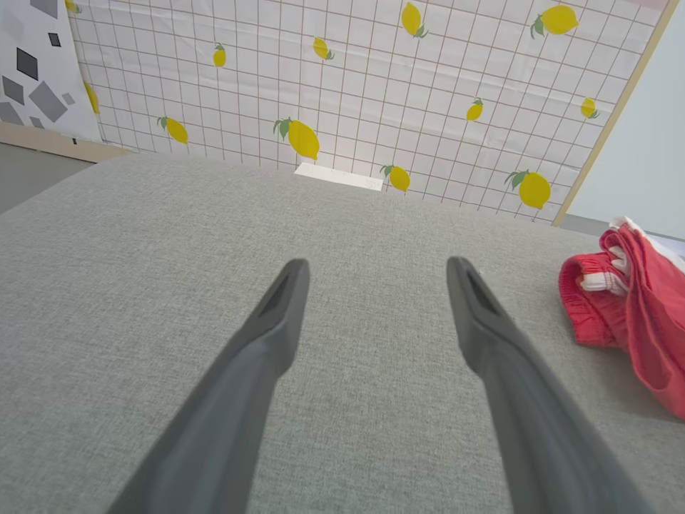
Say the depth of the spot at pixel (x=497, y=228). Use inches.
13.6 inches.

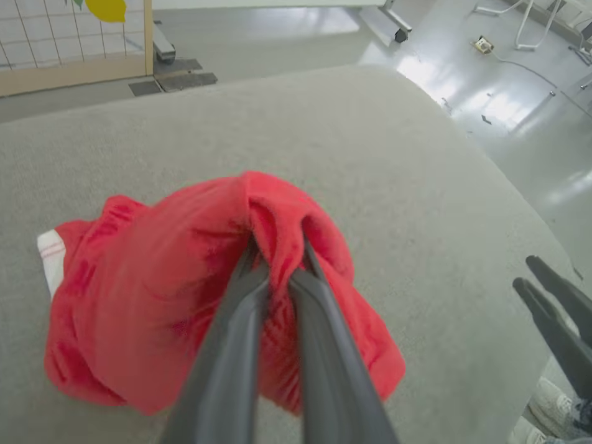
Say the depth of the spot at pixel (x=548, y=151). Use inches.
56.2 inches.

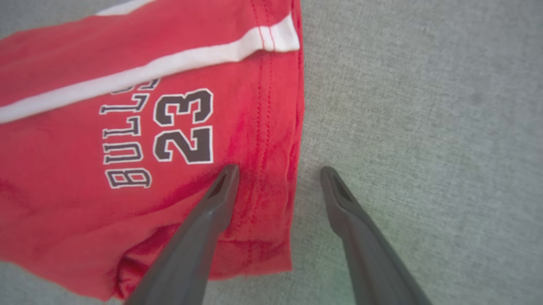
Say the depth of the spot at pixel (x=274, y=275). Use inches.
3.9 inches.

